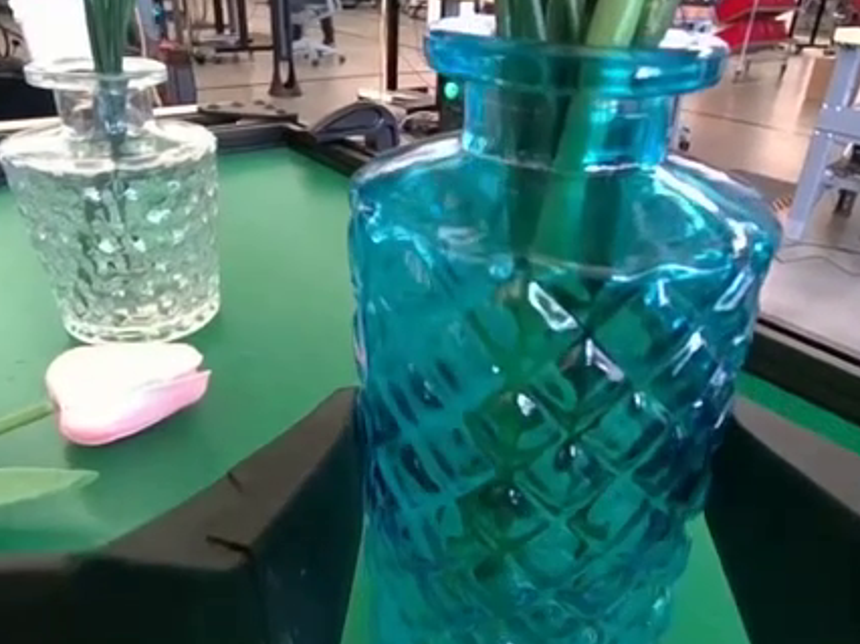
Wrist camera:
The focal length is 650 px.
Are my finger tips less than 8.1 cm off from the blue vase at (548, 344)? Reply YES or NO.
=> YES
